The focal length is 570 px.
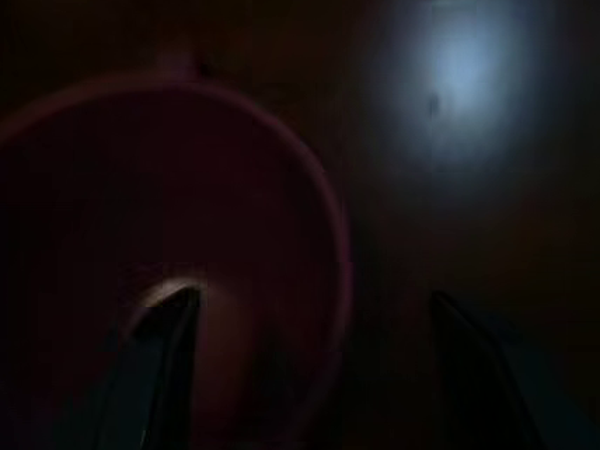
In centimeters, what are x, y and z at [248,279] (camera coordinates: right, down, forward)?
(-1.6, 1.7, 17.5)

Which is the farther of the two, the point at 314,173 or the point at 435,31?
the point at 435,31

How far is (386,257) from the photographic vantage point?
198 mm

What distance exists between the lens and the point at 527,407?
78mm

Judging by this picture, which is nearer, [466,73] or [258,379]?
[258,379]

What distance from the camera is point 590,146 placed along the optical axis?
0.21 meters

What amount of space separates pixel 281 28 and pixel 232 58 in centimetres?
2.6

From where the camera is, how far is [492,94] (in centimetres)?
22.2

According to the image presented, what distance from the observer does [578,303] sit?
0.610 feet

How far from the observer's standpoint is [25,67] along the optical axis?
26.4 cm

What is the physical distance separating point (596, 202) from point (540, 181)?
0.02 meters

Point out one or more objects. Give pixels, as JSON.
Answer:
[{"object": "bowl", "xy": [114, 310]}]

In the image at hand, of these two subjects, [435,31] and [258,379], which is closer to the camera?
[258,379]

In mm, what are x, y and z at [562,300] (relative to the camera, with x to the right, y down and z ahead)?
(83, 24, 187)

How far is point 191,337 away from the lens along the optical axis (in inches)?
3.82

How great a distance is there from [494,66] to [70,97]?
0.16 metres

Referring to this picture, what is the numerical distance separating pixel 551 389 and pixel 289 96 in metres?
0.18

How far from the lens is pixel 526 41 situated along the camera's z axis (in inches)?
9.11
